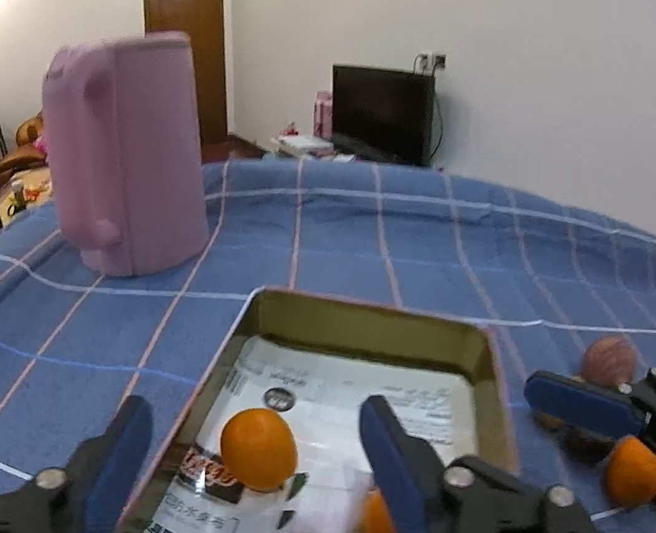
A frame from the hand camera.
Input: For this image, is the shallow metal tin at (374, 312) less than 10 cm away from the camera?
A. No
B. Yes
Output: A
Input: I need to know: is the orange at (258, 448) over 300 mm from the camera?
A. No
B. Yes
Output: A
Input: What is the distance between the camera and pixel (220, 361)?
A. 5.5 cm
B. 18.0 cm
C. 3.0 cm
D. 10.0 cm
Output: B
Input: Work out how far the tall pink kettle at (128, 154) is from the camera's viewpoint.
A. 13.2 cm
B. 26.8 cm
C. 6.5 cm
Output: B
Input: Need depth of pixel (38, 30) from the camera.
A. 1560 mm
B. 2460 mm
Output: B
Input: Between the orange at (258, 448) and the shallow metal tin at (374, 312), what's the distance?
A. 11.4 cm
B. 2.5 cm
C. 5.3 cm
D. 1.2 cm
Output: A
